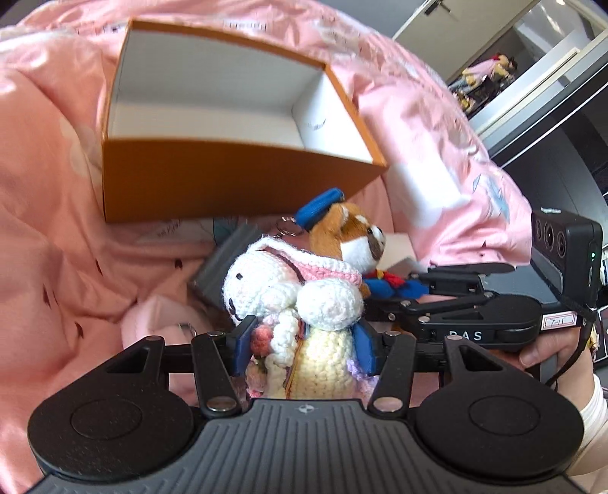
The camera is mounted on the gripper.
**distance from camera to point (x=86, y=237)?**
It's 19.7 centimetres away.

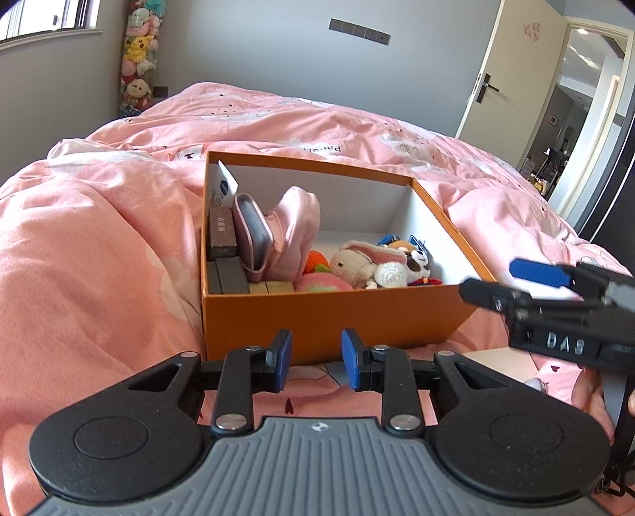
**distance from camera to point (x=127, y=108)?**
It's 155.6 centimetres away.

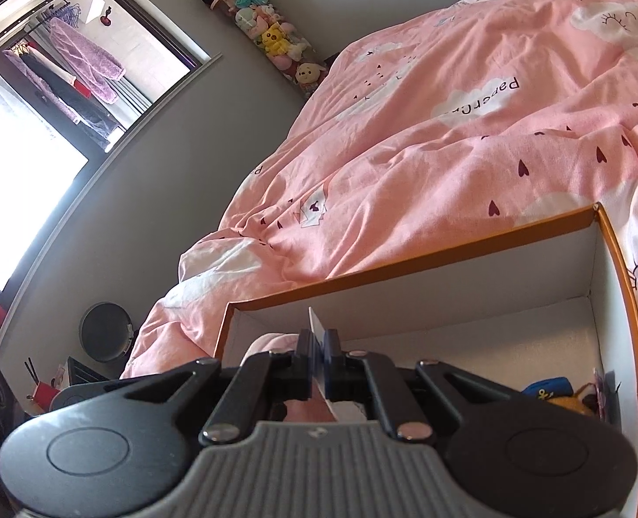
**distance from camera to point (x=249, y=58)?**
It's 174.2 centimetres away.

